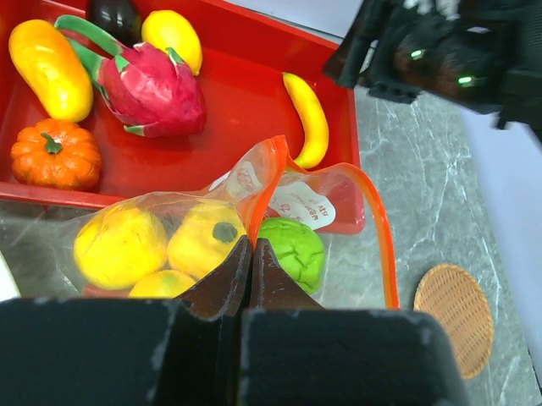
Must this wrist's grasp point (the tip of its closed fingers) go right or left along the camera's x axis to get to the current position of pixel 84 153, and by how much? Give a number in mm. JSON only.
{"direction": "left", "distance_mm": 182}

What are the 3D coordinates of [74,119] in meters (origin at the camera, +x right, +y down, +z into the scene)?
(-0.211, -0.093, 0.357)

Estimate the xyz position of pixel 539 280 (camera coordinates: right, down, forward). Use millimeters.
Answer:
(525, 147, 639)

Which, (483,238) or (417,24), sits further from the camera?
(483,238)

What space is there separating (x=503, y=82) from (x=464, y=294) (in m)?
0.438

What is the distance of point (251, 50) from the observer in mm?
491

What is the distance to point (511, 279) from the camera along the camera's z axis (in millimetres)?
681

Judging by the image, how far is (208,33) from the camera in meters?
0.459

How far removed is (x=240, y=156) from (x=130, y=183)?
0.148 meters

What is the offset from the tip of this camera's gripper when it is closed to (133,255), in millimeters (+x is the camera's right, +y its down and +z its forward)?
(-104, 23, 118)

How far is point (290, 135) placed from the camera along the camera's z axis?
510 mm

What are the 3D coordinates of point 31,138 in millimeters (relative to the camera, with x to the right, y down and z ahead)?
(-229, -64, 316)

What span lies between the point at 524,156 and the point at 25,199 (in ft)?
2.647

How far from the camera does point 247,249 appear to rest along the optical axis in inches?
4.89

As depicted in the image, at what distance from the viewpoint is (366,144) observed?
57.9 cm

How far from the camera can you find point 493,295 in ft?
2.026

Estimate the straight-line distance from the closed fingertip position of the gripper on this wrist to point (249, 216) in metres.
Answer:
0.014

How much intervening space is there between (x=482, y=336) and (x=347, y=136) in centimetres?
41.0

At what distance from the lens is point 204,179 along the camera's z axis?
42.9 centimetres

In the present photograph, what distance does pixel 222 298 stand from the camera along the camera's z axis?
0.264ft

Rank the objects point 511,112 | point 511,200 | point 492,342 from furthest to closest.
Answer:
point 511,200 > point 492,342 > point 511,112

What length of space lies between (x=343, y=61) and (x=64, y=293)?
0.386m

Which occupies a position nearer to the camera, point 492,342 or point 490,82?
point 490,82

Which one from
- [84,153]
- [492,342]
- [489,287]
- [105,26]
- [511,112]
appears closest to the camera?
[511,112]

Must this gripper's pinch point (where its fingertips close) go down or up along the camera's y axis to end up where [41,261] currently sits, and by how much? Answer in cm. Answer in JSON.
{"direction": "down", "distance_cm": 4.1}

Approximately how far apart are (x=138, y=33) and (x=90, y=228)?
263 mm
